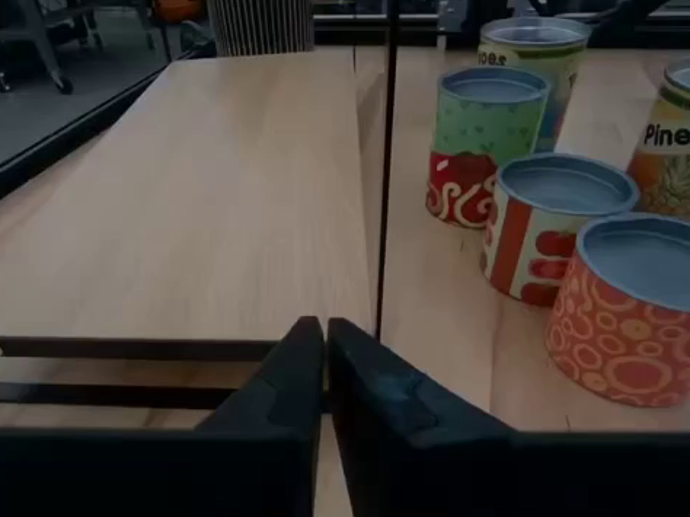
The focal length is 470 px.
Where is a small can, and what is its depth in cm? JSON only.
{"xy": [504, 104], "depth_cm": 25.1}
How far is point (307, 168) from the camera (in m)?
0.297
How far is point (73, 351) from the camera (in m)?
0.202
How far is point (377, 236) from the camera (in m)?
0.309
